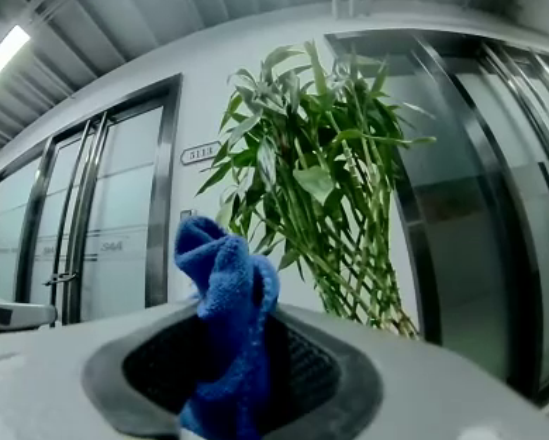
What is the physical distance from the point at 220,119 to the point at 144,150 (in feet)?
1.97

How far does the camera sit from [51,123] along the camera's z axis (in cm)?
155.1

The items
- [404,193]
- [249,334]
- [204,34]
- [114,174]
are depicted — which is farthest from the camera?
[204,34]

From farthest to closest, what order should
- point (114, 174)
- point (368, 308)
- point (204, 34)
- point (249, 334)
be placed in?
point (204, 34) > point (114, 174) > point (368, 308) > point (249, 334)

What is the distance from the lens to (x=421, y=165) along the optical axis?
102.8 centimetres

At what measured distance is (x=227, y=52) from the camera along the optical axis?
1339 mm

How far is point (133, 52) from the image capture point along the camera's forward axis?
5.001ft

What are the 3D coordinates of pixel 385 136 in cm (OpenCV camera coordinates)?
(30.1, -21.4, 51.9)

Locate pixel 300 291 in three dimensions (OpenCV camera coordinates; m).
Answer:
(0.110, 0.292, 0.867)

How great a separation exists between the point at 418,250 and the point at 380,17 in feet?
6.21

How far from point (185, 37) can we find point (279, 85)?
201.8 cm

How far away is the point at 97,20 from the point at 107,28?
0.448 feet

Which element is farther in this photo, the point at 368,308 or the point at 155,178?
the point at 155,178

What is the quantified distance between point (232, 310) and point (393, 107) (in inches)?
27.77

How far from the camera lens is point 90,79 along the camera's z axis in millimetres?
1597

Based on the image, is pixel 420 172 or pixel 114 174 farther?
pixel 114 174

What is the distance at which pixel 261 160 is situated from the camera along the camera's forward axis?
44.4 cm

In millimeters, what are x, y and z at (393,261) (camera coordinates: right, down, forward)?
(512, 183, 877)

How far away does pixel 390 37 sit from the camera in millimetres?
1227

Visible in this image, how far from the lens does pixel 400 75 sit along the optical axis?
46.97 inches

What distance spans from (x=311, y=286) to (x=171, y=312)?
0.84 m

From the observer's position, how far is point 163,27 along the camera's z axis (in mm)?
1386

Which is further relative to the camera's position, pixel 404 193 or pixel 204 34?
pixel 204 34
